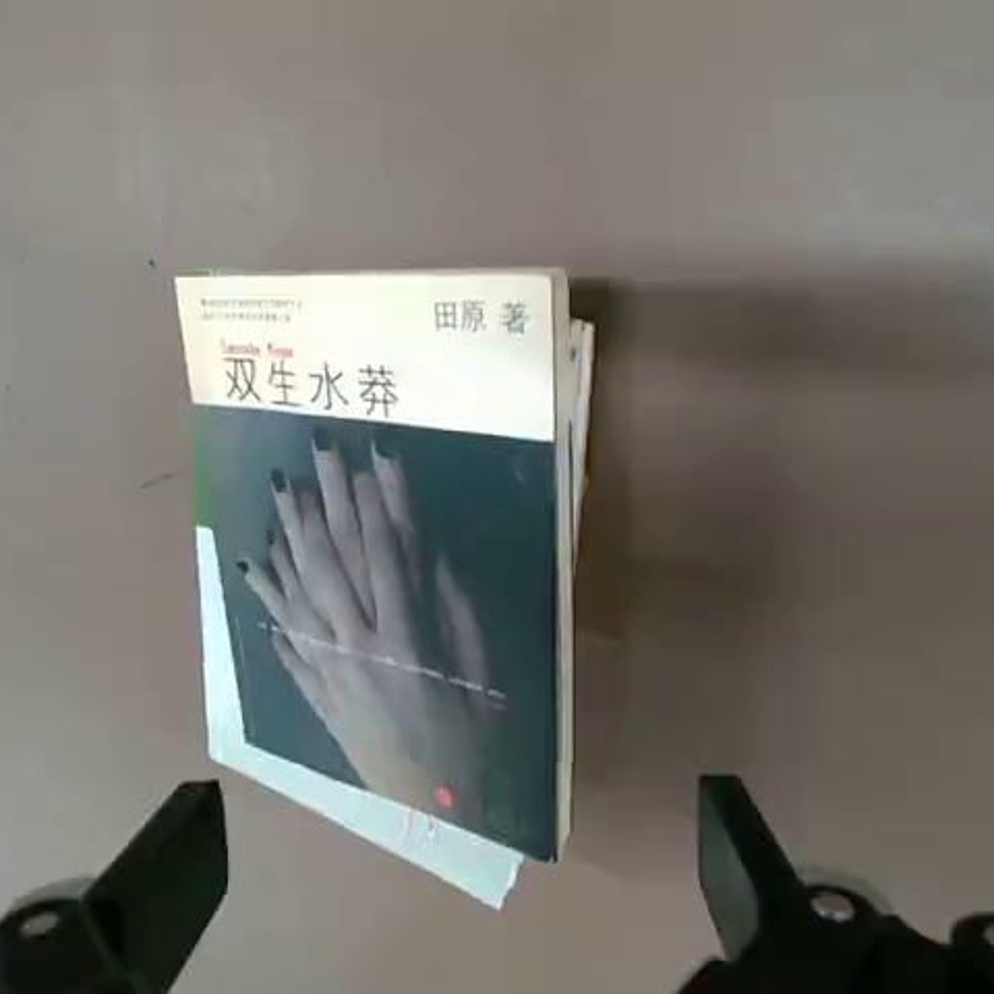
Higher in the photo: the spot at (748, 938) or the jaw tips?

In the photo, the jaw tips appear higher than the spot at (748, 938).

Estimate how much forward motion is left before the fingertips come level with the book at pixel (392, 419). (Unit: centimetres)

I'd say 13.2 cm.

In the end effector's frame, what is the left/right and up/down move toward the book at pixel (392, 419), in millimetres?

Shift 34 mm to the left and 68 mm up.

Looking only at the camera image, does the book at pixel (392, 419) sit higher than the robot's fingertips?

Yes.

